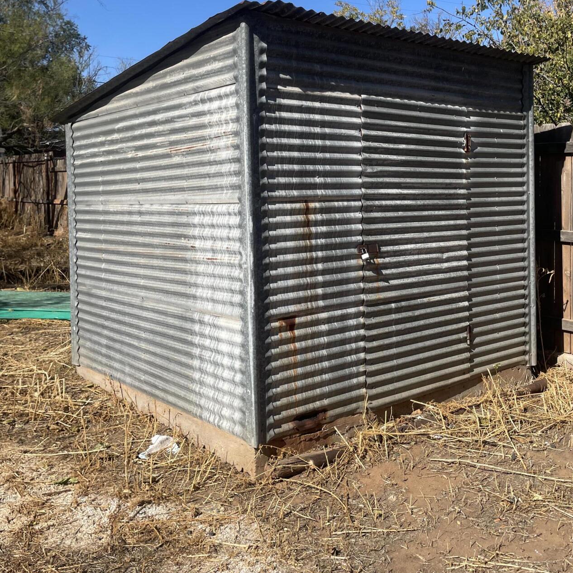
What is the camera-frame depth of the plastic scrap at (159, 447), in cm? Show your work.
Opposite edges: (138, 454), (179, 447)
Physical span across the view ≈ 23.3 cm
Apparent span = √((179 - 138)² + (454 - 447)²) = 42 px
Focal length ≈ 680 px
Depth = focal length · physical span / apparent span = 680 · 23.3 / 42 = 377.2 cm
